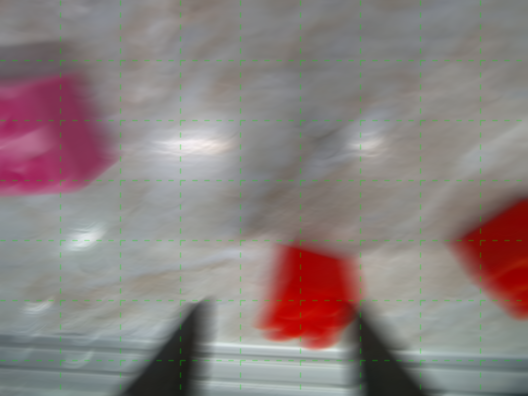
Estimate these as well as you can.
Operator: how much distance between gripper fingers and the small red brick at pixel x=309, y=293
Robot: Roughly 12 mm.
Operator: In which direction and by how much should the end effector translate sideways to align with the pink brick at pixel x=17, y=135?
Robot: 74 mm to the left.
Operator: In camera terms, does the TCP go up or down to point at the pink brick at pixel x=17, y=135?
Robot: Up.
